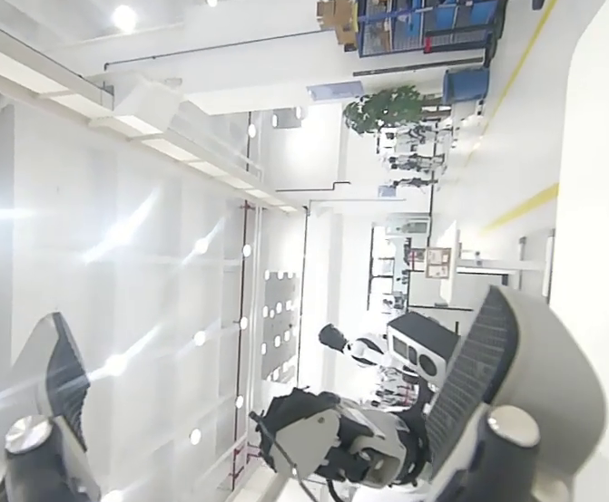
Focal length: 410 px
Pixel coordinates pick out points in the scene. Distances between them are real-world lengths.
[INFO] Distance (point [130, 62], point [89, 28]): 0.581 metres
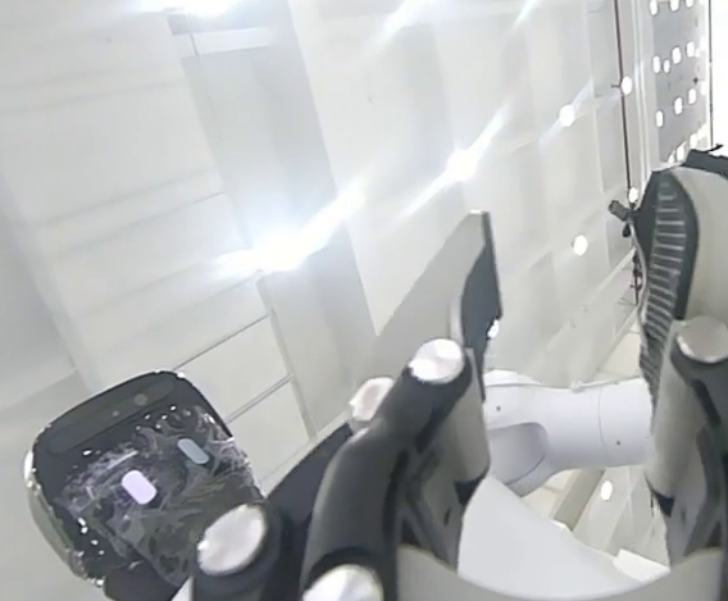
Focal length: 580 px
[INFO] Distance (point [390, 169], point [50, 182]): 2.380 metres
